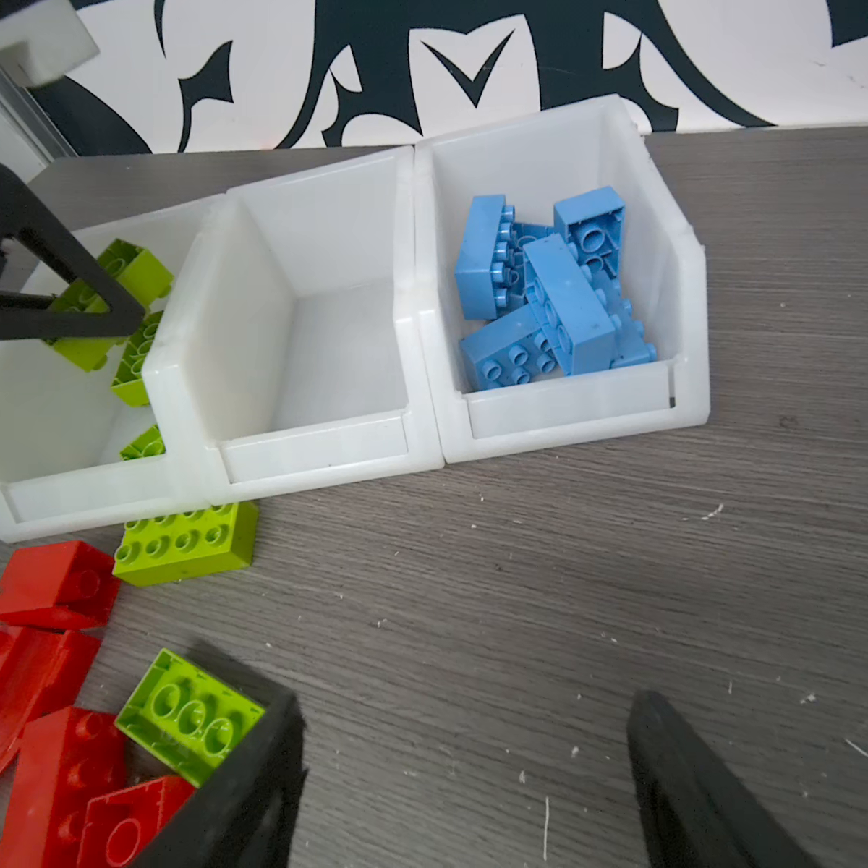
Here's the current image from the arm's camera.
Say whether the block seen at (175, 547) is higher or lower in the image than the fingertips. higher
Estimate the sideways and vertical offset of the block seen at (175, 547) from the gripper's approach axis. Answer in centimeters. left 14.1 and down 6.4
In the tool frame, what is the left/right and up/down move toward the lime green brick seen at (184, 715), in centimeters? left 11.9 and down 10.3
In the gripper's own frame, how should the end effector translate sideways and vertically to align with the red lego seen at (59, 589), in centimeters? left 19.0 and down 7.4
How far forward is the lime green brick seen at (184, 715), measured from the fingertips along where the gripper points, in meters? 0.073
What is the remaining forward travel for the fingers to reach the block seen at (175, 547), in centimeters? 12.9
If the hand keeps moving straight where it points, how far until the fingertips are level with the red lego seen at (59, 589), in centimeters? 11.4
